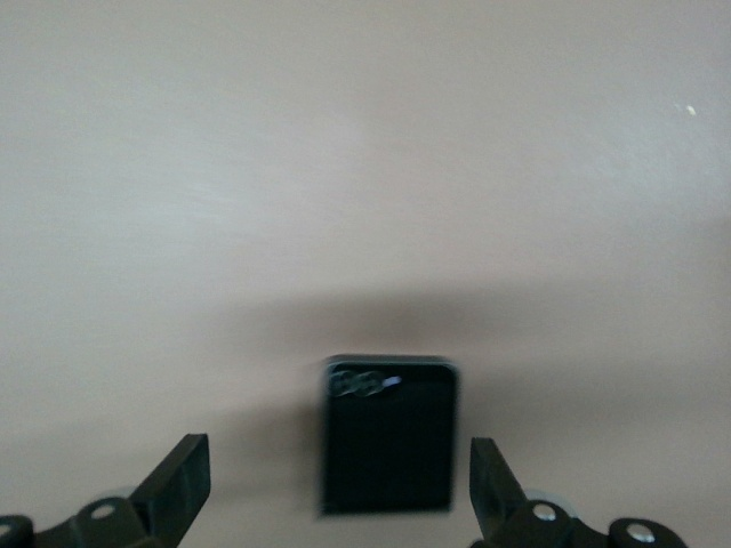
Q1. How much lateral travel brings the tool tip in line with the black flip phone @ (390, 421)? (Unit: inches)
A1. 0.8 inches to the right

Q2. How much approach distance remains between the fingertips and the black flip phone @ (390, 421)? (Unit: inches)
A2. 2.4 inches

